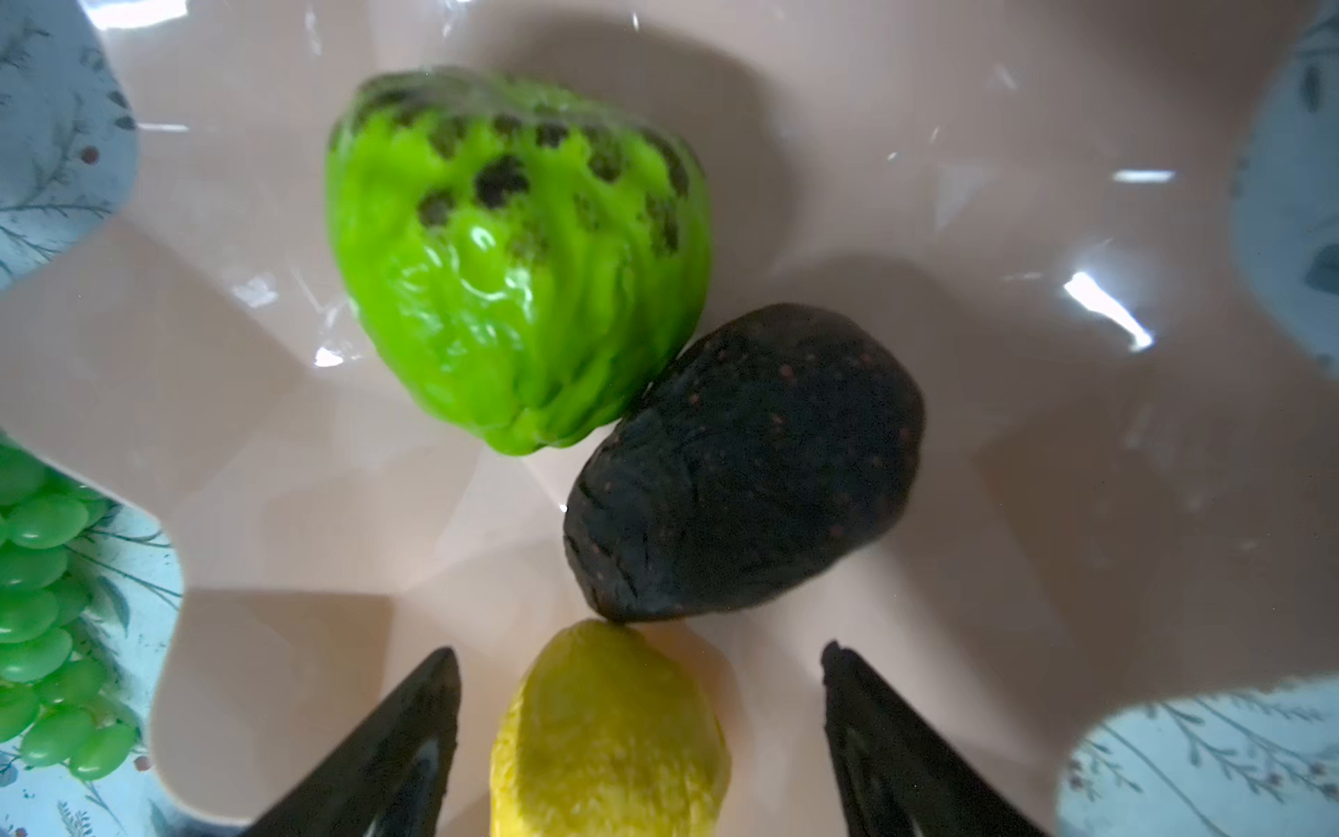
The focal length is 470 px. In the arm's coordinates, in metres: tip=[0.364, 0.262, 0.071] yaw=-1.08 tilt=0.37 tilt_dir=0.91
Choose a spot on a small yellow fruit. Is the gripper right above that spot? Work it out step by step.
Small yellow fruit: at (609, 731)
Going straight down, the gripper lands at: (657, 650)
Error right in the image ≈ -0.007 m
Error up in the image ≈ -0.009 m
Image right, in the arm's axes = (cos(yaw), sin(yaw)) = (cos(-1.08), sin(-1.08)) = (0.471, -0.882)
Image up, in the arm's axes = (-sin(yaw), cos(yaw)) = (0.882, 0.471)
Move = error right × image right + error up × image up = -0.007 × (0.471, -0.882) + (-0.009) × (0.882, 0.471) = (-0.011, 0.002) m
Goal = tip + move = (0.364, 0.262) + (-0.011, 0.002) = (0.353, 0.264) m
Distance to move = √((-0.011)² + 0.002²) = 0.011 m
Lined up (within 0.02 m)? 0.011 < 0.02, so yes
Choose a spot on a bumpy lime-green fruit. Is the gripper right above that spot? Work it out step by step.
Bumpy lime-green fruit: at (515, 267)
Going straight down, the gripper lands at: (657, 650)
Error right in the image ≈ -0.015 m
Error up in the image ≈ 0.072 m
Image right, in the arm's axes = (cos(yaw), sin(yaw)) = (cos(-1.08), sin(-1.08)) = (0.471, -0.882)
Image up, in the arm's axes = (-sin(yaw), cos(yaw)) = (0.882, 0.471)
Move = error right × image right + error up × image up = -0.015 × (0.471, -0.882) + 0.072 × (0.882, 0.471) = (0.056, 0.047) m
Goal = tip + move = (0.364, 0.262) + (0.056, 0.047) = (0.420, 0.309) m
Distance to move = √(0.056² + 0.047²) = 0.073 m
Lined up (within 0.02 m)? 0.073 ≥ 0.02, so no
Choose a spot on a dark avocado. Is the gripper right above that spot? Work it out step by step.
Dark avocado: at (740, 499)
Going straight down, the gripper lands at: (657, 650)
Error right in the image ≈ 0.017 m
Error up in the image ≈ 0.038 m
Image right, in the arm's axes = (cos(yaw), sin(yaw)) = (cos(-1.08), sin(-1.08)) = (0.471, -0.882)
Image up, in the arm's axes = (-sin(yaw), cos(yaw)) = (0.882, 0.471)
Move = error right × image right + error up × image up = 0.017 × (0.471, -0.882) + 0.038 × (0.882, 0.471) = (0.042, 0.003) m
Goal = tip + move = (0.364, 0.262) + (0.042, 0.003) = (0.406, 0.265) m
Distance to move = √(0.042² + 0.003²) = 0.042 m
Lined up (within 0.02 m)? 0.042 ≥ 0.02, so no
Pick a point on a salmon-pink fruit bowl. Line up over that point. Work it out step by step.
Salmon-pink fruit bowl: at (290, 448)
Going straight down, the gripper lands at: (657, 650)
Error right in the image ≈ -0.102 m
Error up in the image ≈ 0.035 m
Image right, in the arm's axes = (cos(yaw), sin(yaw)) = (cos(-1.08), sin(-1.08)) = (0.471, -0.882)
Image up, in the arm's axes = (-sin(yaw), cos(yaw)) = (0.882, 0.471)
Move = error right × image right + error up × image up = -0.102 × (0.471, -0.882) + 0.035 × (0.882, 0.471) = (-0.017, 0.106) m
Goal = tip + move = (0.364, 0.262) + (-0.017, 0.106) = (0.347, 0.368) m
Distance to move = √((-0.017)² + 0.106²) = 0.107 m
Lined up already (within 0.02 m)? 0.107 ≥ 0.02, so no
